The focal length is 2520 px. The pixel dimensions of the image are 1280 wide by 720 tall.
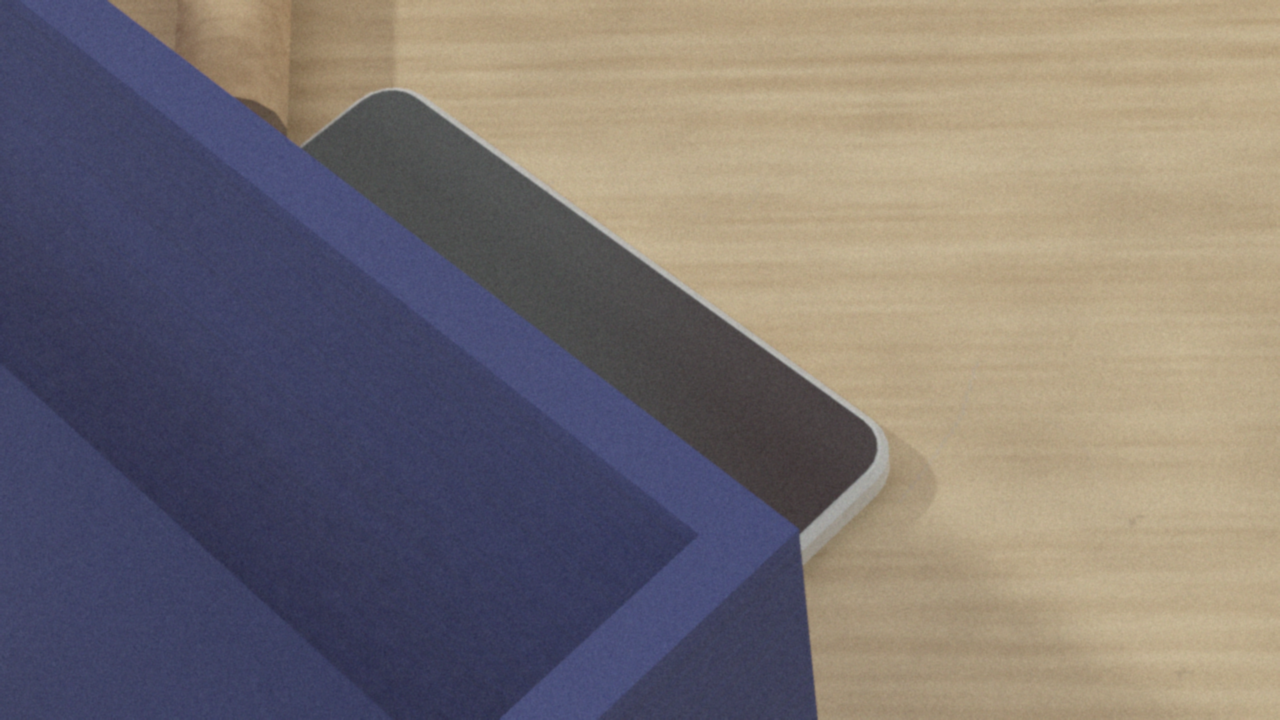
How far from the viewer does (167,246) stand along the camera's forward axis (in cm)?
36.1

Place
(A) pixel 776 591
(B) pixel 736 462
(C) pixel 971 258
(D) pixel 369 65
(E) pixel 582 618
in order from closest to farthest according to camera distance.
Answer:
(A) pixel 776 591 < (E) pixel 582 618 < (B) pixel 736 462 < (C) pixel 971 258 < (D) pixel 369 65

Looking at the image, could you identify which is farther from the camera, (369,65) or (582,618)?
(369,65)

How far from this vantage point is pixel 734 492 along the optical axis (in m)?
0.278

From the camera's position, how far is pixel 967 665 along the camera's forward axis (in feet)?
1.489

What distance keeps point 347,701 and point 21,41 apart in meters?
0.157

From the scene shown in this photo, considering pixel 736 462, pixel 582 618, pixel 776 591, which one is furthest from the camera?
pixel 736 462

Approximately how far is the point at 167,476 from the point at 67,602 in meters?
0.036

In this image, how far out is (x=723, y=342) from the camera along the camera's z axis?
19.35 inches

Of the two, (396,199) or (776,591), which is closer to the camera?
(776,591)

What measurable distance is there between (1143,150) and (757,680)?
25.9 centimetres

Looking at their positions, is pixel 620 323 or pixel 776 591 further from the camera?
pixel 620 323

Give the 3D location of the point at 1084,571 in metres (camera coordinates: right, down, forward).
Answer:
(0.082, 0.039, 0.463)

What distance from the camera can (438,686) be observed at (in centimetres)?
41.3

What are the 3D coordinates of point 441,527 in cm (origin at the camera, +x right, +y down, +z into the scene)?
(-2.8, 2.3, 35.0)

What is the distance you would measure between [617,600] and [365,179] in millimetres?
230

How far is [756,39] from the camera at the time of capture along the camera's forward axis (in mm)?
549

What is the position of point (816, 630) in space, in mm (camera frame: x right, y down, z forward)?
(32, 49, 461)

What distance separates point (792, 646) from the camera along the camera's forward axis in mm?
292

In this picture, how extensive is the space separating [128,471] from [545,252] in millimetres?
93

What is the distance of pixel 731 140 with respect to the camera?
1.747ft

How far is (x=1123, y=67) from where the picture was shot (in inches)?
20.98

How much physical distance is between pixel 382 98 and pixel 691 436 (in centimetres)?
11.3
